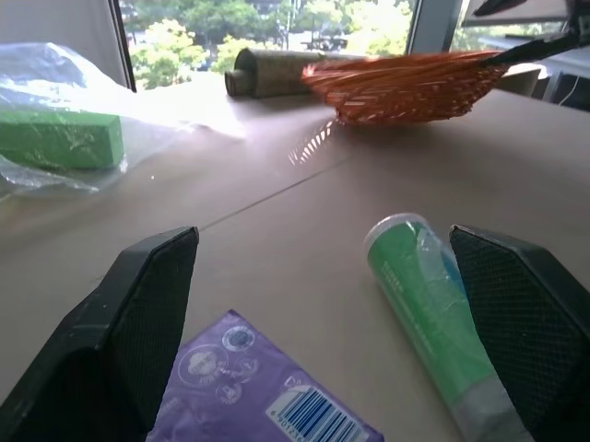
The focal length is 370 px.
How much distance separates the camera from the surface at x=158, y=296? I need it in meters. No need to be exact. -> approximately 0.07 m
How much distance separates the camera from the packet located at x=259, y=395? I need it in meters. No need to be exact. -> approximately 0.14 m
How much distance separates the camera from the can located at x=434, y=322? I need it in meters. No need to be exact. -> approximately 0.19 m
